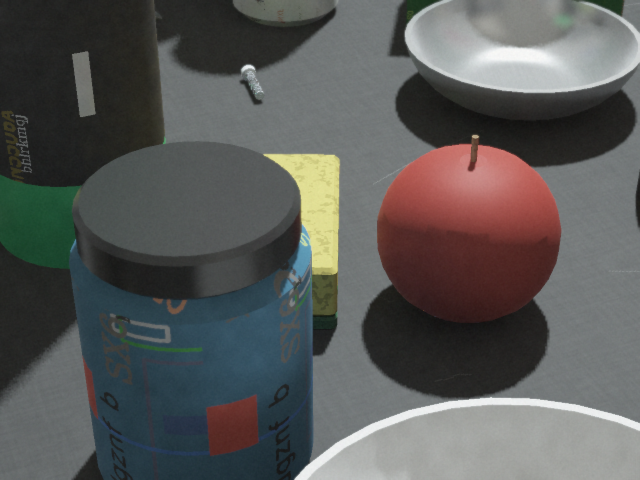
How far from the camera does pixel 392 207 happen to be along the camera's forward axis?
0.465 meters

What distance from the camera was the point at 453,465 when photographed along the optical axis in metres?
0.383

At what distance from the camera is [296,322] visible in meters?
0.372

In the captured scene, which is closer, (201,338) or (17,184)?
(201,338)

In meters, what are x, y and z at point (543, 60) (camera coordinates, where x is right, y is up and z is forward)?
(0.120, 0.096, 0.667)

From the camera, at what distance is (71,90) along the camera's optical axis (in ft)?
1.550

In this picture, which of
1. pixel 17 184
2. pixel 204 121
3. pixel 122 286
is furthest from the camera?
pixel 204 121

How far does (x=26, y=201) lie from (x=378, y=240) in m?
0.144

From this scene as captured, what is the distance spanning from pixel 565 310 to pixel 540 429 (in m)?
0.118

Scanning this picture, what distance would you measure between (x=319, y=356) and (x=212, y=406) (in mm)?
108

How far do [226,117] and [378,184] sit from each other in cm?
9.8

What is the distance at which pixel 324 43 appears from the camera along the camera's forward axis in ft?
2.284

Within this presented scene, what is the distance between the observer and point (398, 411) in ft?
1.458

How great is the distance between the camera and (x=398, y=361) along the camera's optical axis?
46.7 cm

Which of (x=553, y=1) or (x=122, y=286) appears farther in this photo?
(x=553, y=1)

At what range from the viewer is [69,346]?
1.560ft

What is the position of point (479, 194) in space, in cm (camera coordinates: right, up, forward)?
(5.8, 1.6, 44.9)
